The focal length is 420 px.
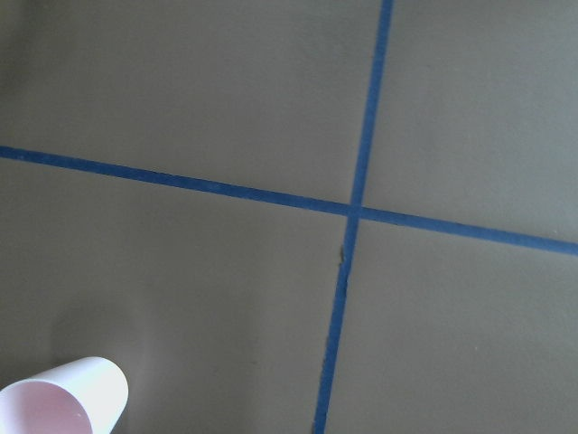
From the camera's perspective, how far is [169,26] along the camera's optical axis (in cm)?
35.6

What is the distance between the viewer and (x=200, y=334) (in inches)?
13.83

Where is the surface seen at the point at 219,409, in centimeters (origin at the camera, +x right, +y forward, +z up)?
(-5.9, 35.0, -16.2)

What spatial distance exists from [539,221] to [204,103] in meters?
0.297

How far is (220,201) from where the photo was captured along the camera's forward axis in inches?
13.87

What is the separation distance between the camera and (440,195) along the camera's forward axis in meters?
0.348

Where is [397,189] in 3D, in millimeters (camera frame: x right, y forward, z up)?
(90, 349, 22)

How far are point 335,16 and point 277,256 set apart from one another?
208 millimetres

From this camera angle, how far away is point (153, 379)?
13.84 inches

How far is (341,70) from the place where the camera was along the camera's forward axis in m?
0.352

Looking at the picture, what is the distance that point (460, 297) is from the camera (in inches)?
13.67

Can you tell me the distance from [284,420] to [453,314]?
0.548 feet

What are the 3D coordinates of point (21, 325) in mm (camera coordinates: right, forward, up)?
(-229, 355, -93)

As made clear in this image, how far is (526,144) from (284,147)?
20.2cm

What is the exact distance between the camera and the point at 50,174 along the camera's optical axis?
35.6 cm

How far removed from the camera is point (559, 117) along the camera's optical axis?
34.8cm

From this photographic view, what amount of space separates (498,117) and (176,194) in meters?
0.278

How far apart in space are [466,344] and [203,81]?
312mm
